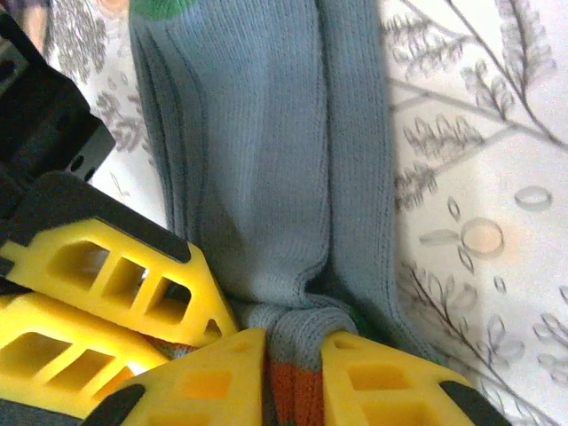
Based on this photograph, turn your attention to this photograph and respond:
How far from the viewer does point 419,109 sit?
0.282 feet

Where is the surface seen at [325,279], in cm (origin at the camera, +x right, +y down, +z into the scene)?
(1.1, 1.9, 10.1)

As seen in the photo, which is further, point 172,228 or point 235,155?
point 172,228

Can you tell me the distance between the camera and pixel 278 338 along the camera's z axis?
0.084 metres

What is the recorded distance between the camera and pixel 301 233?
10.2cm

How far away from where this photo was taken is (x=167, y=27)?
11.9 cm

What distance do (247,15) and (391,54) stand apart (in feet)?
0.148

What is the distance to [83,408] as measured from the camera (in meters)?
0.083

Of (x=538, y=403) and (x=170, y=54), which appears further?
(x=170, y=54)

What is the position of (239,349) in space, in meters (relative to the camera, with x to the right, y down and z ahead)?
(-0.011, 0.031, 0.078)

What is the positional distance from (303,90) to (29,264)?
0.080m

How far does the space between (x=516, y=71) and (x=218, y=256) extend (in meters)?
0.096

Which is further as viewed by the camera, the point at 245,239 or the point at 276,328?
the point at 245,239

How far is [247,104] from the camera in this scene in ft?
0.358

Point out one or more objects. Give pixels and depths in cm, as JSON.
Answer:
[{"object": "blue-grey sock", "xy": [267, 160], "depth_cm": 10.6}]

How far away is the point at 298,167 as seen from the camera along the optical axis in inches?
3.99

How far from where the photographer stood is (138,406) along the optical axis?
0.188 feet

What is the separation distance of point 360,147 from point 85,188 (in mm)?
70
